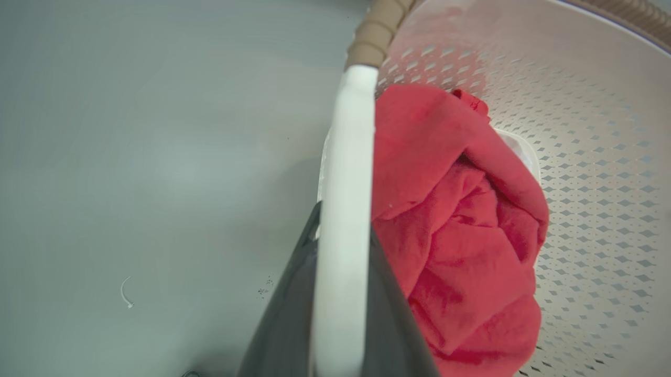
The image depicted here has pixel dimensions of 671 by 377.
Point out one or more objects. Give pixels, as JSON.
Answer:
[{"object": "side handle", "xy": [347, 142]}]

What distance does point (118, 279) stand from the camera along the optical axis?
29.6cm
